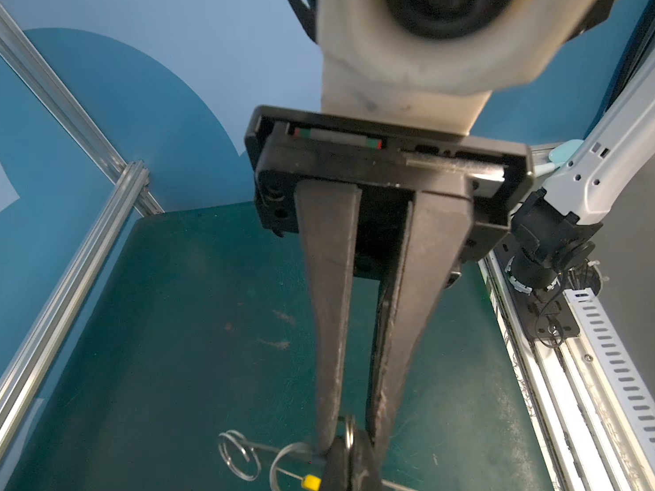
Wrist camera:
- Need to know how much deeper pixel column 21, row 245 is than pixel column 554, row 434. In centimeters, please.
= 16.6
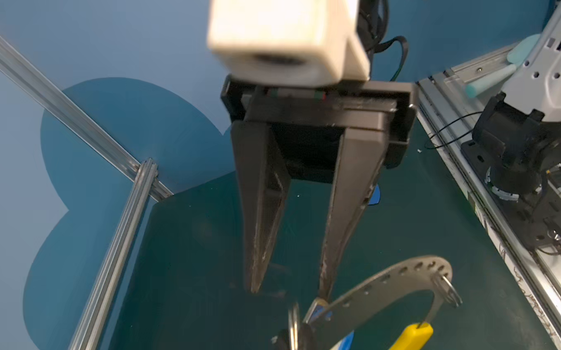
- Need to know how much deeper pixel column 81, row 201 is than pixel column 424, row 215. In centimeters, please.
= 15.5
